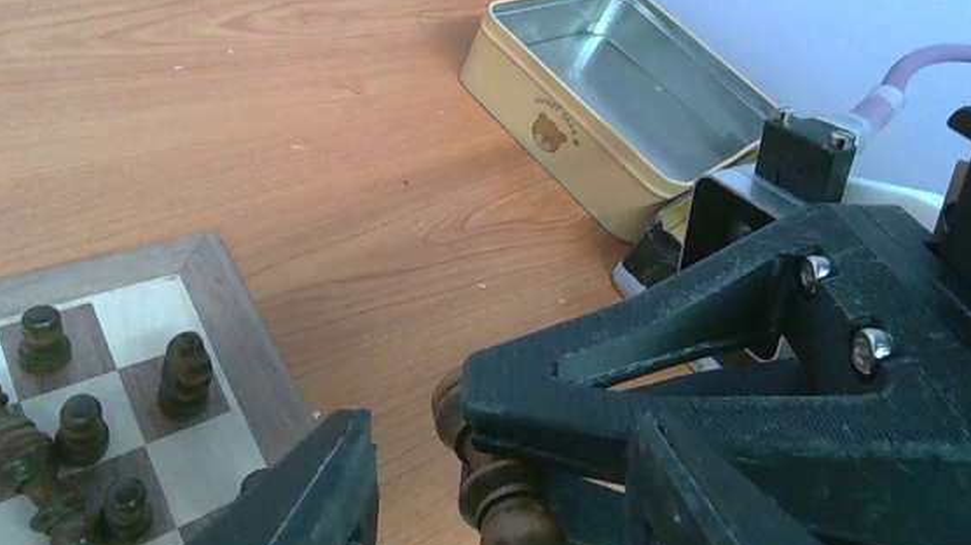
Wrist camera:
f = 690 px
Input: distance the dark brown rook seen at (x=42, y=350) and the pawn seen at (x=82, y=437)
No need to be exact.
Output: About 4 centimeters.
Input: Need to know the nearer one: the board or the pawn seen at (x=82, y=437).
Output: The pawn.
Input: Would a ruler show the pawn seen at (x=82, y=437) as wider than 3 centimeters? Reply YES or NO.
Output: NO.
